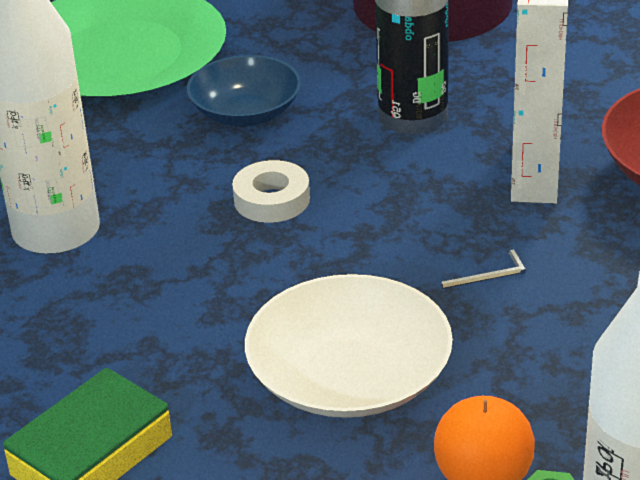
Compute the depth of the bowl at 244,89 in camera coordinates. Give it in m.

The bowl at 244,89 sits about 1.56 metres away.

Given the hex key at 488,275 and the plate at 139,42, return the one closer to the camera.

The hex key, by the look of it.

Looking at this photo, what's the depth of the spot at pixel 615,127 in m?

1.43 metres.

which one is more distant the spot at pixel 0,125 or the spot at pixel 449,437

I think the spot at pixel 0,125.

